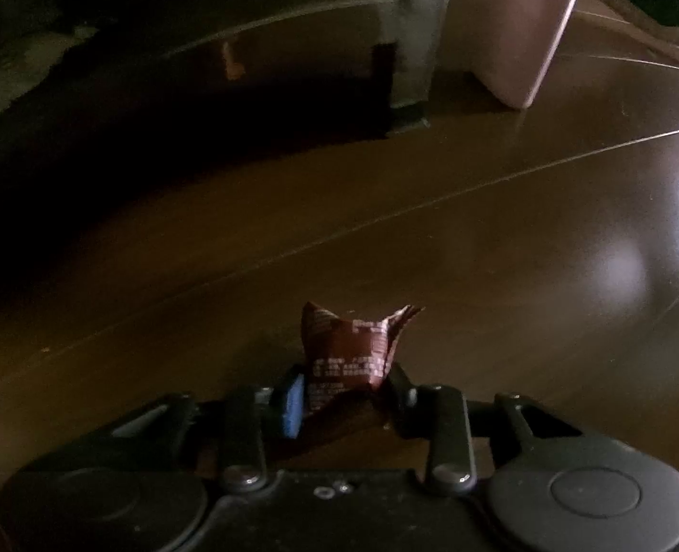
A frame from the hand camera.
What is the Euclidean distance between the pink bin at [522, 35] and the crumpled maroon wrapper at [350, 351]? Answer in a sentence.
I get 0.252 m.

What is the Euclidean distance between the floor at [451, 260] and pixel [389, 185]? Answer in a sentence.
I get 0.060 m.

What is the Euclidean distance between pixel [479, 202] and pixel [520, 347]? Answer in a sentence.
I get 0.091 m.

